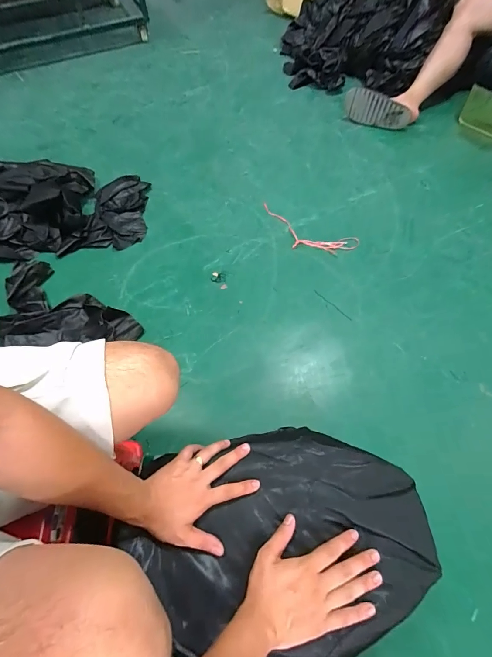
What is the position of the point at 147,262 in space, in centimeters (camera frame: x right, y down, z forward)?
(-32.5, -21.6, 109.0)

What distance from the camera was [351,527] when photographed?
0.474m

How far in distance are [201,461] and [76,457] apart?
22.5 cm

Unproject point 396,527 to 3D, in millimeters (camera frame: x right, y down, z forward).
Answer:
(217, 286, 477)

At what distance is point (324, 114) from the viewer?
4.672ft

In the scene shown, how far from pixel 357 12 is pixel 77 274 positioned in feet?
5.503

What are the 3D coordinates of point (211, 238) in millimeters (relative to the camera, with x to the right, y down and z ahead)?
(-118, -309, 1137)

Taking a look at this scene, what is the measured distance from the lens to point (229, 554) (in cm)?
47.1

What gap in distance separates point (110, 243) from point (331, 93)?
1252 millimetres

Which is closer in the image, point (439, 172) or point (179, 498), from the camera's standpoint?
point (179, 498)

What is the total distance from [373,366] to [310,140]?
100.4 centimetres

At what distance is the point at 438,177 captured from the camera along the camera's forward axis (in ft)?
4.044

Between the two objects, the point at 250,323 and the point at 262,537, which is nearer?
the point at 262,537

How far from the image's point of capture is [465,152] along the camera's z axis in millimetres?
1287

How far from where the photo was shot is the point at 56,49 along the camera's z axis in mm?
1730

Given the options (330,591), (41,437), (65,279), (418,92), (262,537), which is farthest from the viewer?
(418,92)

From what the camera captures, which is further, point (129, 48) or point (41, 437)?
point (129, 48)

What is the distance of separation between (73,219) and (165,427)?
2.543 ft

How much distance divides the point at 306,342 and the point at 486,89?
1205 millimetres

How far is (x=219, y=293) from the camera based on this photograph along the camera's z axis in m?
1.015

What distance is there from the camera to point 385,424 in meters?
0.812

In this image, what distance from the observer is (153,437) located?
796 mm

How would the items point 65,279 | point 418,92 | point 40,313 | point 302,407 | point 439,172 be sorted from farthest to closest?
point 418,92
point 439,172
point 65,279
point 40,313
point 302,407
